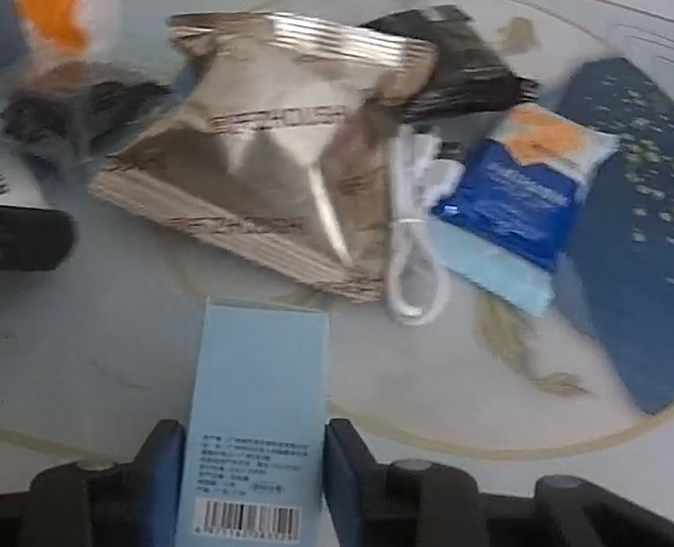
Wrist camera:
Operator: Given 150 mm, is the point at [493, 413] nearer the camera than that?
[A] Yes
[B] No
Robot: B
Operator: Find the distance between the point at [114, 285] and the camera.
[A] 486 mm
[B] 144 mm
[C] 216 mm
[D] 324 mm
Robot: C
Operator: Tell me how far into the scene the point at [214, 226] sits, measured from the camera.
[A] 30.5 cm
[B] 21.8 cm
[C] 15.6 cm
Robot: B
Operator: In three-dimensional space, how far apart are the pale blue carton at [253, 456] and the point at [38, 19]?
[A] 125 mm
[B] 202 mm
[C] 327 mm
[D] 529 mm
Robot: B
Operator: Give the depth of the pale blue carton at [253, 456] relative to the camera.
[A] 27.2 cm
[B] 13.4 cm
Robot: B
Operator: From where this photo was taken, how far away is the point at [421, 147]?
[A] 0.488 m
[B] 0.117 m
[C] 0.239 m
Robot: C
